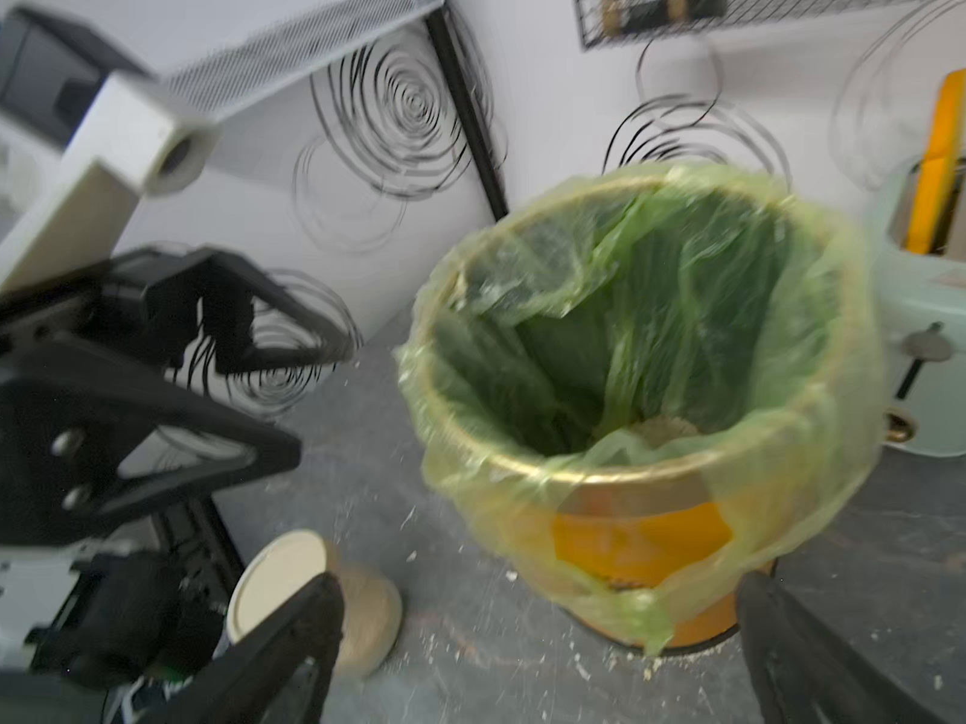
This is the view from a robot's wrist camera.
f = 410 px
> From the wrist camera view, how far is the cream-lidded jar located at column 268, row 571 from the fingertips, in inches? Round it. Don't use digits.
Thirteen inches
